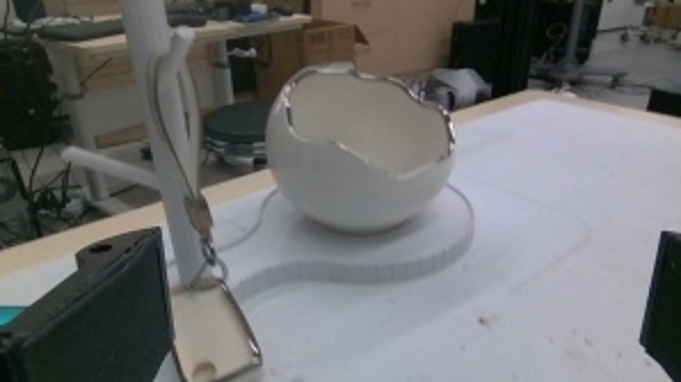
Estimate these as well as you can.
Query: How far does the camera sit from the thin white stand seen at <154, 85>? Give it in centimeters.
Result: 24.4 cm
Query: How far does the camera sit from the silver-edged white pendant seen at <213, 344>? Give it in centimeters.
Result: 26.9 cm
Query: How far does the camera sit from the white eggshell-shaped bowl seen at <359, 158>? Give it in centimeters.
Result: 30.1 cm
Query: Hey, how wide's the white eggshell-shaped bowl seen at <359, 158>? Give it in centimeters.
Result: 12.5 cm
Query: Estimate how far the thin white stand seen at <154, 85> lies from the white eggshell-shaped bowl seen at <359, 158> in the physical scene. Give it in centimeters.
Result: 12.0 cm
